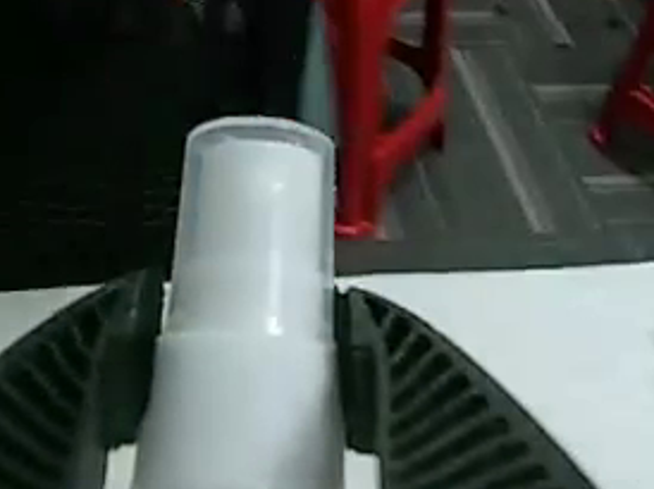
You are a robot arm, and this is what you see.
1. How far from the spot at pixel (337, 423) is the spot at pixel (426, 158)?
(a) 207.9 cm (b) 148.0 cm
(b) 148.0 cm
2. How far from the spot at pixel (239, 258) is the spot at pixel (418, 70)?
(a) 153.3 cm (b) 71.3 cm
(a) 153.3 cm
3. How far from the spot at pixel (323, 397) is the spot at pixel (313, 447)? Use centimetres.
0.6 cm
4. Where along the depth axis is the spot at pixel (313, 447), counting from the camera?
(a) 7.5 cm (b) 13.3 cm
(b) 13.3 cm
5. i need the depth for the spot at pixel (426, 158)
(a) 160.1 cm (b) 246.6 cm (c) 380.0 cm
(a) 160.1 cm
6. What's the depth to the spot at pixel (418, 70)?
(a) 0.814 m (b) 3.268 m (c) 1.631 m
(c) 1.631 m
